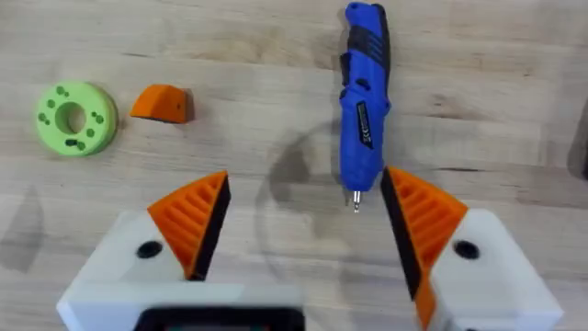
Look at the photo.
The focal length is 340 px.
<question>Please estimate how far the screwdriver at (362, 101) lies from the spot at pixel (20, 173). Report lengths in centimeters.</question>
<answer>Roughly 42.7 cm</answer>
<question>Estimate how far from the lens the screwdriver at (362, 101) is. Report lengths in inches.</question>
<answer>Roughly 14.0 in</answer>
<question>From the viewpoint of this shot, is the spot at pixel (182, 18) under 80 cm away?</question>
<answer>Yep</answer>
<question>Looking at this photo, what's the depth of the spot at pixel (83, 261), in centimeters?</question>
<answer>Roughly 42.1 cm</answer>
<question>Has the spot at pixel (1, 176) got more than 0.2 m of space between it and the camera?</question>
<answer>Yep</answer>
